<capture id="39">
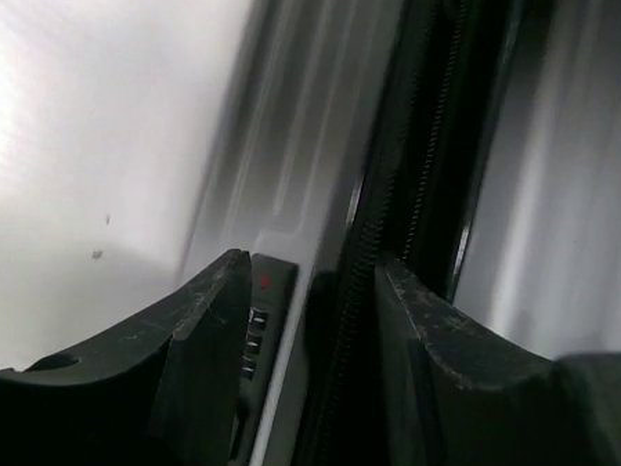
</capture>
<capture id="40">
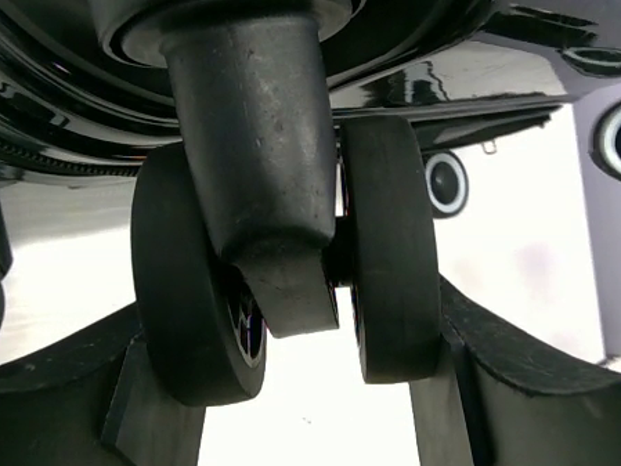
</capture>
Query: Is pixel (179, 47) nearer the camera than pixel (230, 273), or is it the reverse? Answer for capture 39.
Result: Pixel (230, 273).
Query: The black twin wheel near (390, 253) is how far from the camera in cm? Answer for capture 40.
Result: 9.3 cm.
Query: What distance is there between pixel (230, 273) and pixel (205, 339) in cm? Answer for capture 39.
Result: 3.4 cm.
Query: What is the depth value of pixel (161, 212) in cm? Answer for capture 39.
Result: 22.2 cm.
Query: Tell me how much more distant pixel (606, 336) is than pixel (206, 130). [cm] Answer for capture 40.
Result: 68.4 cm.
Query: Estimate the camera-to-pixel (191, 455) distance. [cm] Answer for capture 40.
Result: 12.1 cm.
